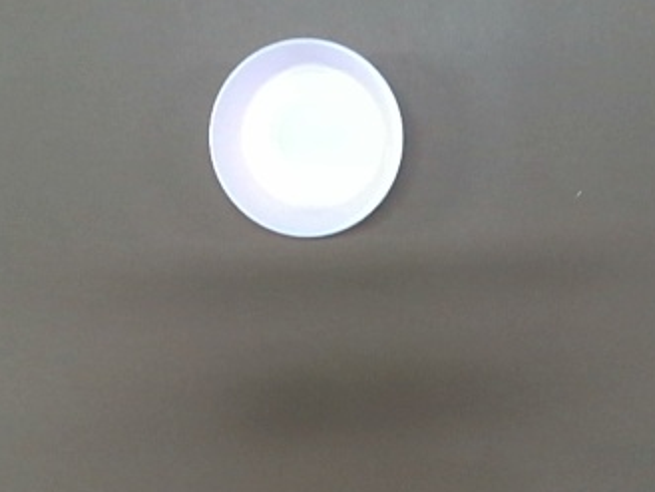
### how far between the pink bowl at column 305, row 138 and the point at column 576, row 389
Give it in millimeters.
258mm

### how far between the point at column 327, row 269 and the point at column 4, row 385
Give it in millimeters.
258mm

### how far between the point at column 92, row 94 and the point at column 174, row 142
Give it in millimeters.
62mm

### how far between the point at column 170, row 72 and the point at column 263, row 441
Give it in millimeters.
268mm

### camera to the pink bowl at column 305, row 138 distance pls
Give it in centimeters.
51.6cm

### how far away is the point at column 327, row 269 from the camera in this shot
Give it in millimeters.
537mm

